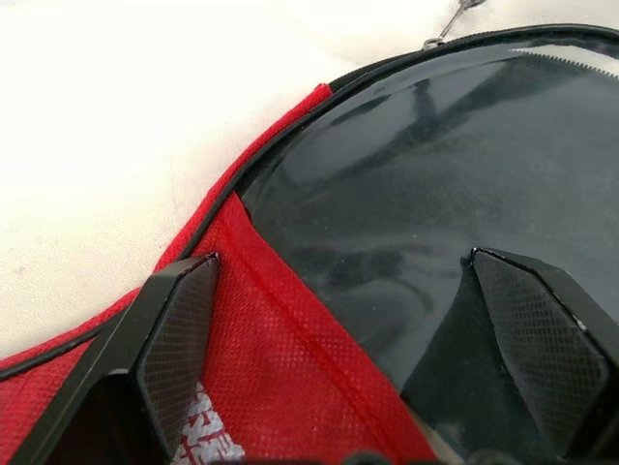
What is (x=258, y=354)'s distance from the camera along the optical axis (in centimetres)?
9.0

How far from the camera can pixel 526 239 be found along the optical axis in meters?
0.105

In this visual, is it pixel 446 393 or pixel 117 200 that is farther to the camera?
pixel 117 200

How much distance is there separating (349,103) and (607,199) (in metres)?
0.082

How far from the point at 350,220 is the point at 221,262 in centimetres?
3.8

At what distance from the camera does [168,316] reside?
6.9 centimetres

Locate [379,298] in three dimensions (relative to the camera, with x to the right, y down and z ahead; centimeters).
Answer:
(2.0, 1.7, 9.8)

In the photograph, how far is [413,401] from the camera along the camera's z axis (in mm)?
89

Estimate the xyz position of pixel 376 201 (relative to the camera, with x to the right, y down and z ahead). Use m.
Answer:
(0.021, -0.009, 0.109)

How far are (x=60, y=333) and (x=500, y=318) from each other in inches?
4.49

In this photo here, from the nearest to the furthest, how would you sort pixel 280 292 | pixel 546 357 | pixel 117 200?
pixel 546 357, pixel 280 292, pixel 117 200

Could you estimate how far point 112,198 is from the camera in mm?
125

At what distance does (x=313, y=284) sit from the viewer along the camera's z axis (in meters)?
0.100

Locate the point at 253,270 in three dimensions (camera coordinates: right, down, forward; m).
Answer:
(-0.013, 0.010, 0.098)

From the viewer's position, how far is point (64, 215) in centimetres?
12.2

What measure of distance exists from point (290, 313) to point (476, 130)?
0.082 m

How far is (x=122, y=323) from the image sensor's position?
0.065 meters

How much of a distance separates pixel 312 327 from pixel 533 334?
0.046m

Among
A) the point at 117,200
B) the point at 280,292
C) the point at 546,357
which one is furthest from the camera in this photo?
the point at 117,200

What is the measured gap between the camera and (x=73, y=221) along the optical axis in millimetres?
121

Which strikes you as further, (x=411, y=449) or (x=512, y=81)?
(x=512, y=81)

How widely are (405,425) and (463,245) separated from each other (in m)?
0.050

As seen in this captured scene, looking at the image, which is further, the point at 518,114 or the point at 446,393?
the point at 518,114
